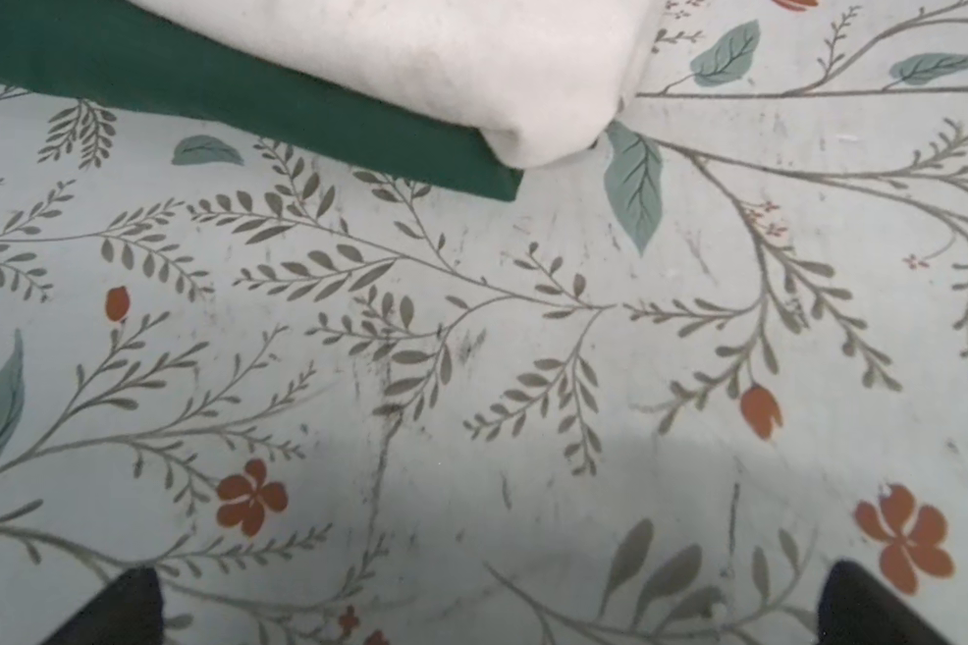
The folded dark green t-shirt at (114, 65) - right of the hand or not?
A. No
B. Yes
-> A. No
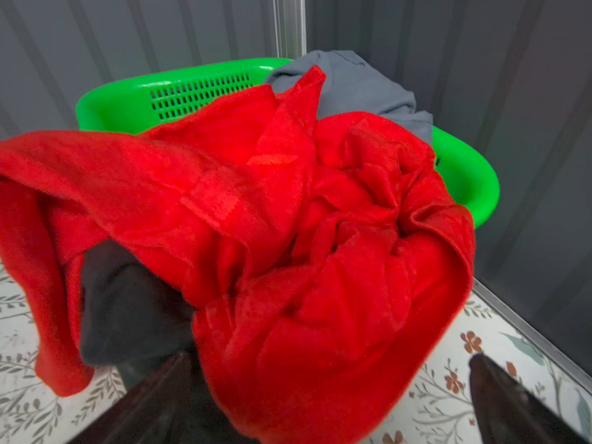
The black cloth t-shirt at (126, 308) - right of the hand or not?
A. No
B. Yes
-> A. No
